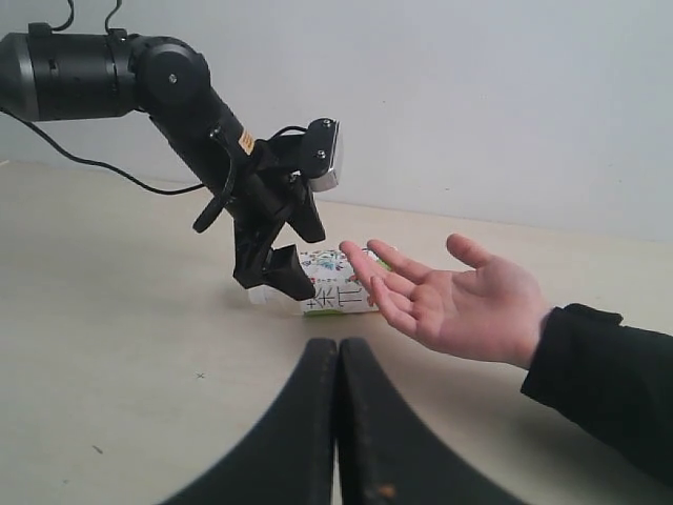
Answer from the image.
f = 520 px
Determine the additional camera distance of the spot at pixel (130, 186) over the pale wall at (473, 95). (Unit: cm) Answer: around 22.4 centimetres
From the camera's viewpoint, is the spot at pixel (155, 305) closer in than the spot at pixel (223, 136)? Return a boolean. Answer: false
Along the optical axis, what's the offset from the spot at pixel (363, 427) to the bottle at (337, 289)? (Unit: cm) Answer: around 46.4 centimetres
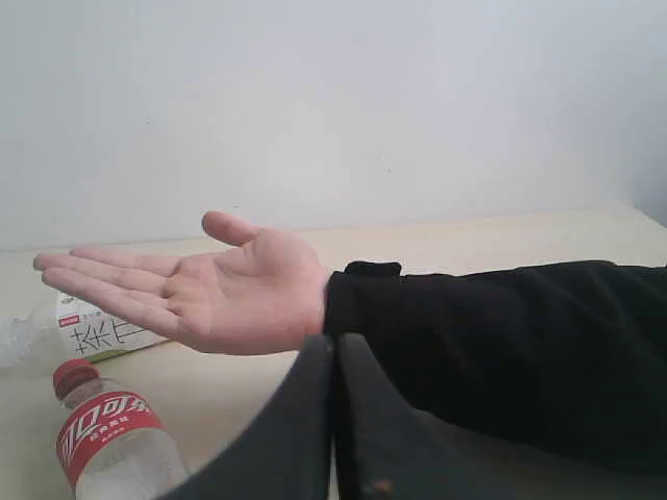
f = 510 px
Determine the additional camera distance of the spot at pixel (360, 81) over the red-label bottle at (109, 443). (Unit: cm) Answer: around 33.0 centimetres
From the camera's viewpoint, is the spot at pixel (201, 233) closer in than the spot at pixel (414, 386)? Return a boolean. Answer: false
Along the optical axis, what's the offset from the spot at pixel (419, 441) to the spot at pixel (120, 370)? (Unit: cm) Answer: around 39.8 centimetres
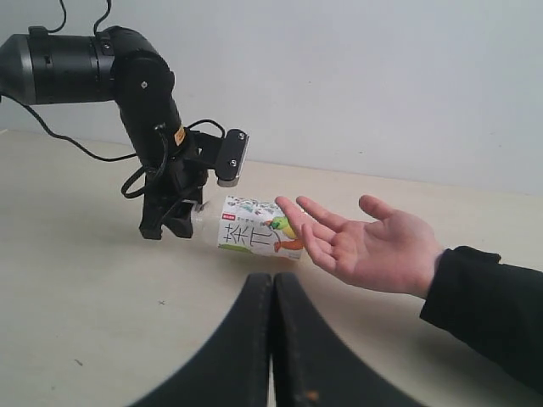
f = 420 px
Determine the additional camera distance of the spot at pixel (422, 17) over the bottle at (250, 233). (Unit: cm) Answer: around 9.3 centimetres
From the camera's viewpoint, is the spot at pixel (264, 380) closer in than the spot at pixel (401, 98)? Return a boolean. Answer: true
Along the optical axis, what's the offset from the spot at pixel (265, 251) to the spot at pixel (452, 95)? (Unit: cm) Answer: around 13.0 centimetres
